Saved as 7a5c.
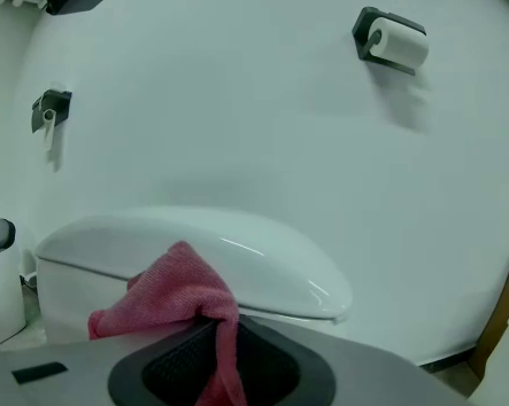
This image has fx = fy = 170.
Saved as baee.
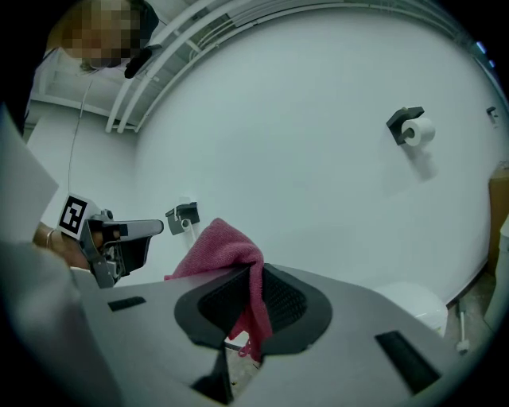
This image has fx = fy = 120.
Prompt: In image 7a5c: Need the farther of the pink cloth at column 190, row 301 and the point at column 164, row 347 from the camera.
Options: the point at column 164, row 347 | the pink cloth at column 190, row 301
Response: the pink cloth at column 190, row 301

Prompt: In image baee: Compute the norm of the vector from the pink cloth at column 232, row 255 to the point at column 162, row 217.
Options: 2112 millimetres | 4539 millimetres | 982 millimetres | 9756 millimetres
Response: 982 millimetres

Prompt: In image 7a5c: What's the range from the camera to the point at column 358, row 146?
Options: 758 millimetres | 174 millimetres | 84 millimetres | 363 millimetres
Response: 363 millimetres

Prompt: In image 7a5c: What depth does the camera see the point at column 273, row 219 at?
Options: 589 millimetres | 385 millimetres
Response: 385 millimetres

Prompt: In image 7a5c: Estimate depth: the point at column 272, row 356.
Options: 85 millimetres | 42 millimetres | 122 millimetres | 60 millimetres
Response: 60 millimetres

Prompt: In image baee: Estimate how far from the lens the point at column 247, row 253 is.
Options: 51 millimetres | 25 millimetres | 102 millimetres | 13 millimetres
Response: 102 millimetres

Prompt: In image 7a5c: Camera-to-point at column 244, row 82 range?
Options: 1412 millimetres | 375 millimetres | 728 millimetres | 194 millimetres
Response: 375 millimetres

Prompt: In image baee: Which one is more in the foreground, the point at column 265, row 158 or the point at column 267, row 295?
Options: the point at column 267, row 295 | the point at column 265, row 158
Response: the point at column 267, row 295

